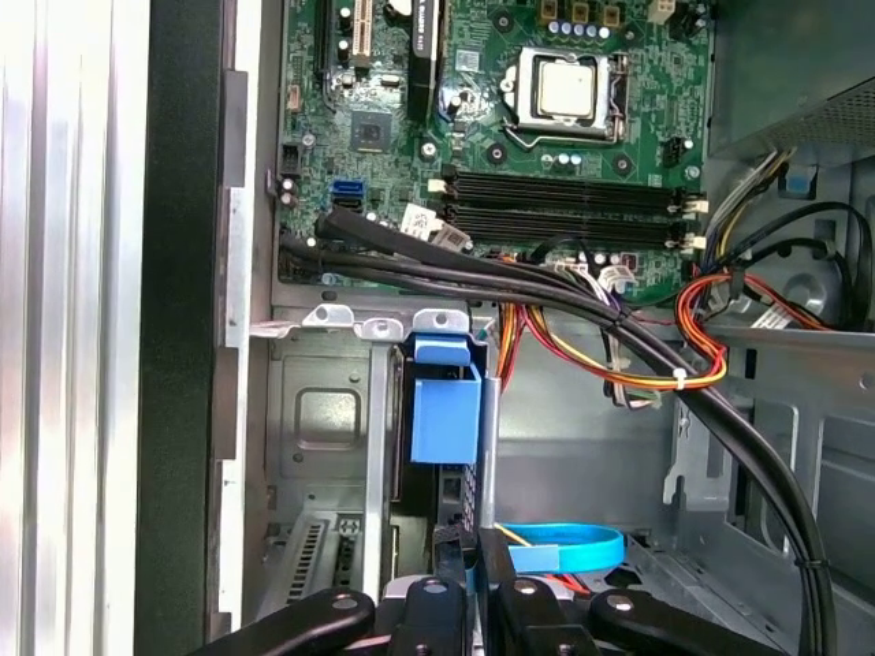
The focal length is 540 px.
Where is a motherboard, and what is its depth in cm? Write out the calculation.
Pixel: (490, 129)
Edges: (280, 140), (703, 152)
Span in the image = sqrt((703 - 280)**2 + (152 - 140)**2) = 423 px
True span ~ 24.5 cm
Distance = focal length * true span / span in the image = 540 * 24.5 / 423 = 31.3 cm
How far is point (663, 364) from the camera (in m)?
0.245
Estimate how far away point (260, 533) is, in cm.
27.6
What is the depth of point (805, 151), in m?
0.310
